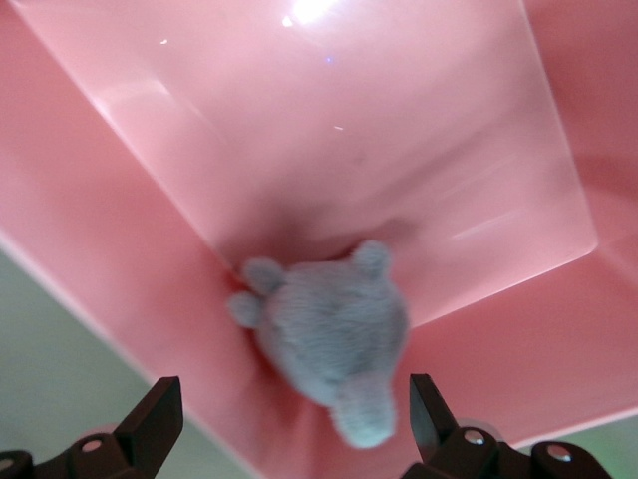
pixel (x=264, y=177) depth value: 23 centimeters.
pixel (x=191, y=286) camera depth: 23 centimeters.
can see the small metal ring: False.
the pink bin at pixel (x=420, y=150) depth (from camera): 22 centimeters.
